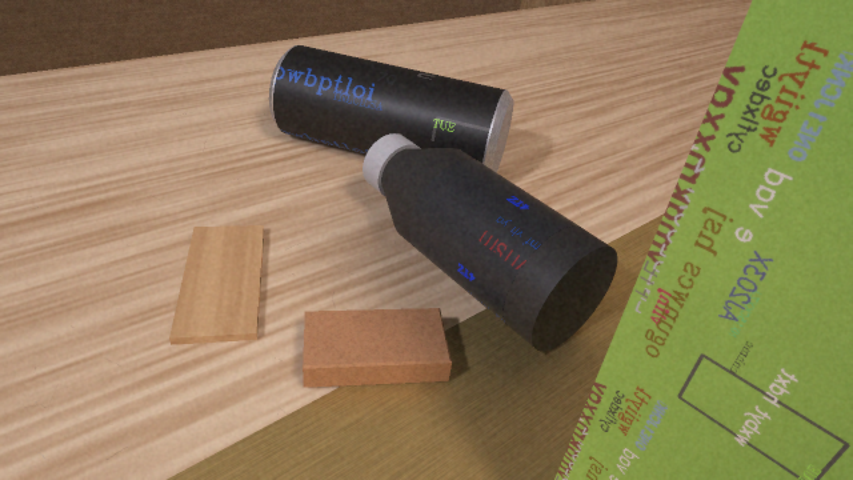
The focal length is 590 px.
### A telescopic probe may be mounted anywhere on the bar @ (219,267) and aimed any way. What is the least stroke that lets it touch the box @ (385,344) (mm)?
19

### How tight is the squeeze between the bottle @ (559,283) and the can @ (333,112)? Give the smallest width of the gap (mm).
13

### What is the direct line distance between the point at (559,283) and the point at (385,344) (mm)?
67

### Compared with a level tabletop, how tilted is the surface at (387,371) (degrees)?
88

